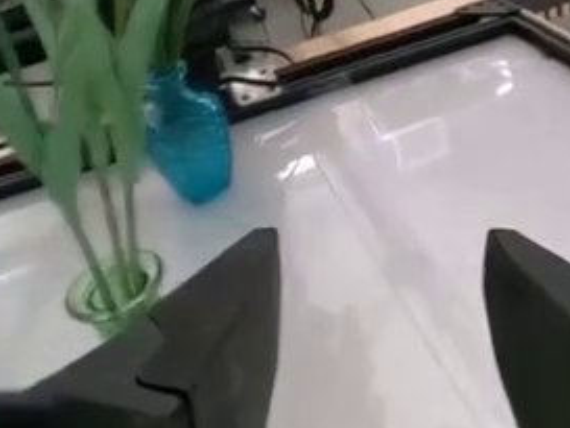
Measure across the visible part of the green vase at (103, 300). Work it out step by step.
Real size ≈ 4.4 cm
Edge pixels: (70, 312), (159, 282)
Apparent size = √((159 - 70)² + (312 - 282)²) = 94 px
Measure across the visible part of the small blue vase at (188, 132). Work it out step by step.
Real size ≈ 10.7 cm
Edge pixels: (188, 86), (188, 201)
Apparent size = 201 - 86 = 115 px
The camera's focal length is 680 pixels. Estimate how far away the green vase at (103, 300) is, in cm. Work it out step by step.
Distance = focal length · real size / apparent size = 680 · 4.4 / 94 = 31.8 cm
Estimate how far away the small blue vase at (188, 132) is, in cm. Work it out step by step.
Distance = focal length · real size / apparent size = 680 · 10.7 / 115 = 63.3 cm
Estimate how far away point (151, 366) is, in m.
0.064
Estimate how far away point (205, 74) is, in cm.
70.6
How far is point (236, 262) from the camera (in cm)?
9.1
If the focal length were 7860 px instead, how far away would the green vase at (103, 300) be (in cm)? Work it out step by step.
Distance = focal length · real size / apparent size = 7860 · 4.4 / 94 = 367.9 cm
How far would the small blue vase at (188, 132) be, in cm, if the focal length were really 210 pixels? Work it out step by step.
Distance = focal length · real size / apparent size = 210 · 10.7 / 115 = 19.5 cm
